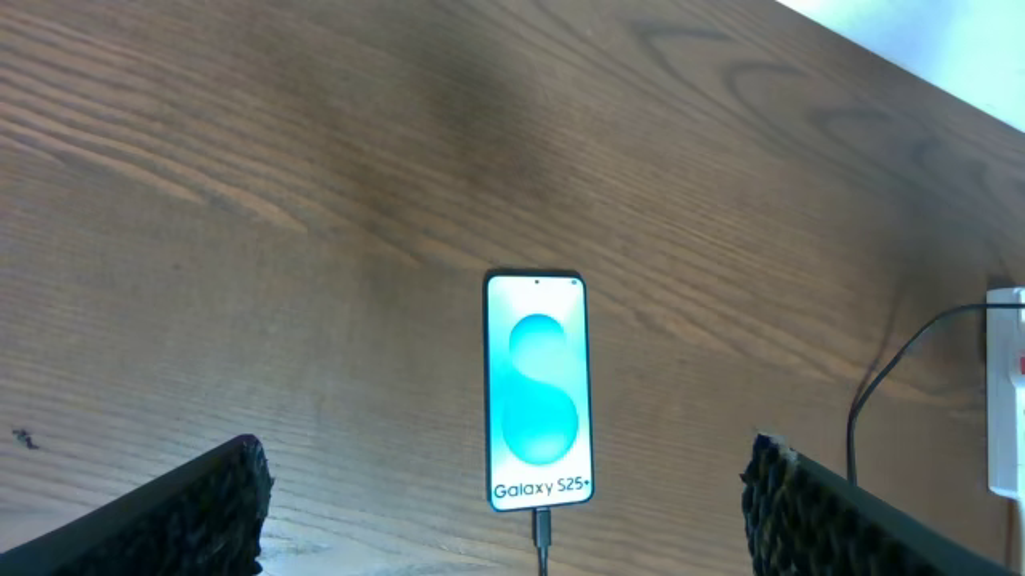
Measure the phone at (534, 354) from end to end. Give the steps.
Real size ≈ 16.0 cm
Endpoints: (531, 271), (541, 506)
Apparent size = √((541 - 531)² + (506 - 271)²) = 235 px
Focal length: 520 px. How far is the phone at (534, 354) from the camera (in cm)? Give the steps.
Distance = focal length × real size / apparent size = 520 × 16.0 / 235 = 35.4 cm
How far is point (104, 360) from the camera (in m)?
0.285
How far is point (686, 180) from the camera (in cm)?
43.2
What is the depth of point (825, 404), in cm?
44.5
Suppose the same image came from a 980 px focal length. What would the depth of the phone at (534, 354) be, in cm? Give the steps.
Distance = focal length × real size / apparent size = 980 × 16.0 / 235 = 66.7 cm
